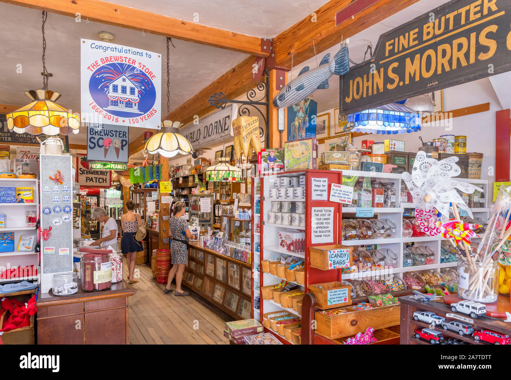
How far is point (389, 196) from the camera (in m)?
3.71
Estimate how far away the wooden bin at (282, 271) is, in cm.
347.4
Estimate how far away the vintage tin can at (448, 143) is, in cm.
408.2
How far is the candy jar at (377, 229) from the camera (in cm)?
360.5
